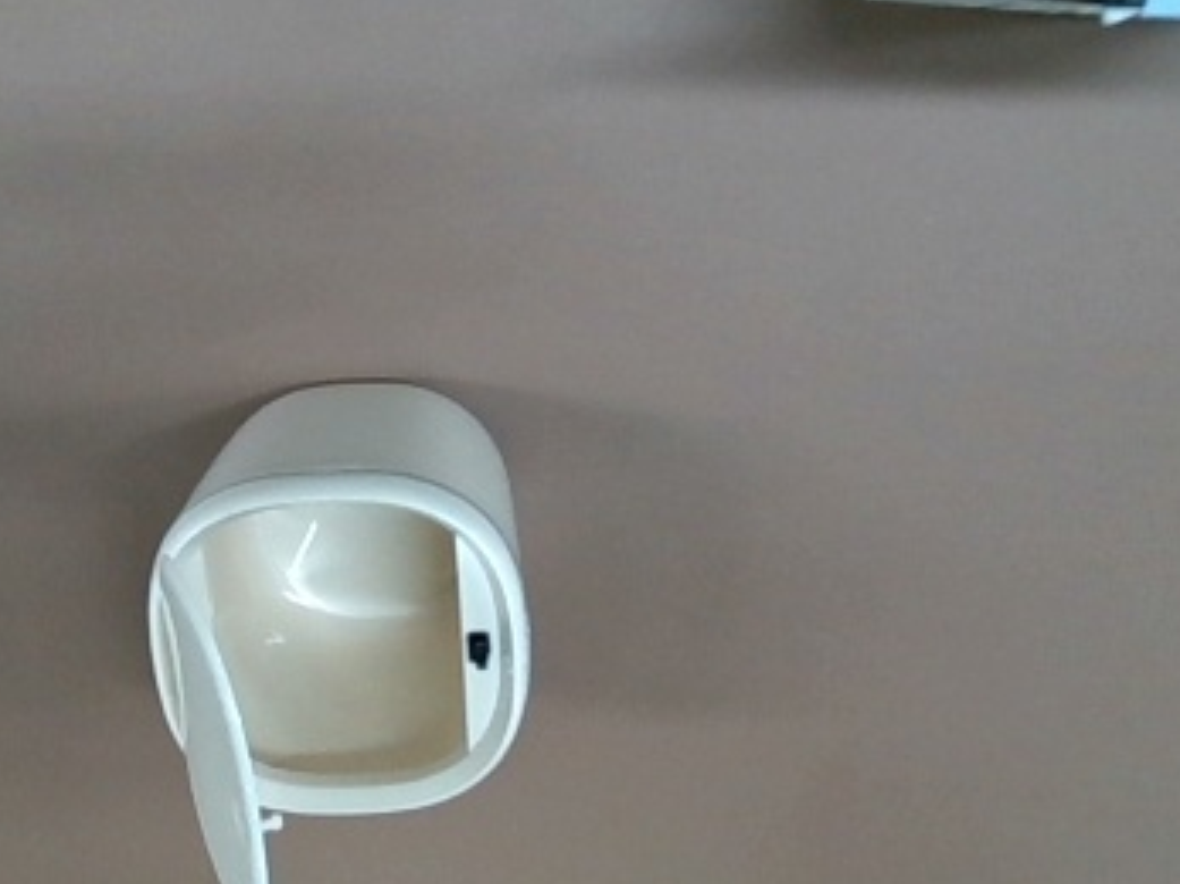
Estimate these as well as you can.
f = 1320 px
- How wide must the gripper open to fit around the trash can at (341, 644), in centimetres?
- Roughly 13.6 centimetres.
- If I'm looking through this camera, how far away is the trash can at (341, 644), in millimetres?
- Its depth is about 588 millimetres.
